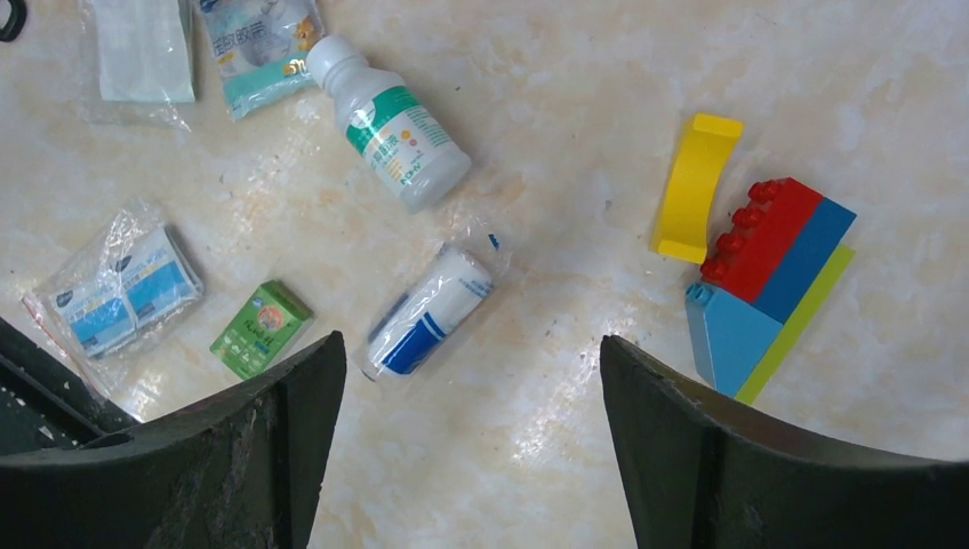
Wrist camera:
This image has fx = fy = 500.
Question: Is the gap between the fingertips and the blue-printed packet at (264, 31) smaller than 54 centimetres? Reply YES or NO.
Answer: YES

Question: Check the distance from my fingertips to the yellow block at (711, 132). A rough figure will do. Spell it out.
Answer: eighteen centimetres

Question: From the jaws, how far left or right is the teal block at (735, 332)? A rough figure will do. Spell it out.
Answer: right thirteen centimetres

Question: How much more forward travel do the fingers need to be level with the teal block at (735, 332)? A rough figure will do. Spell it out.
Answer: six centimetres

